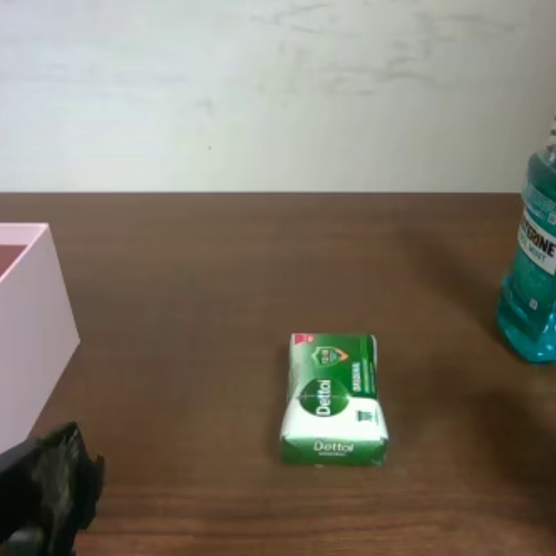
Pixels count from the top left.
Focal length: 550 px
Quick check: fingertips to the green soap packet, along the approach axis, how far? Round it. 6 inches
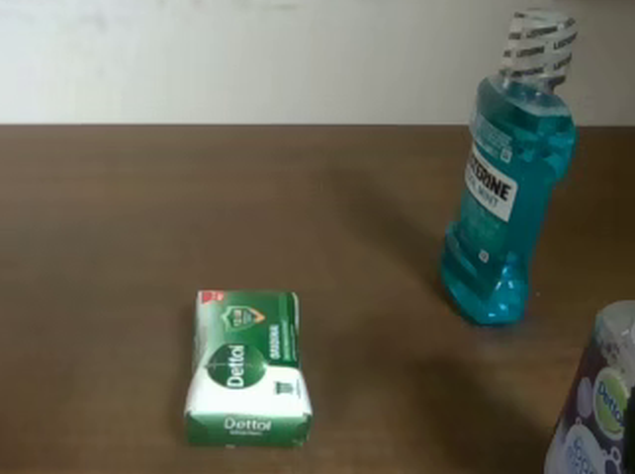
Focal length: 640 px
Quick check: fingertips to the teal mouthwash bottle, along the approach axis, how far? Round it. 10 inches
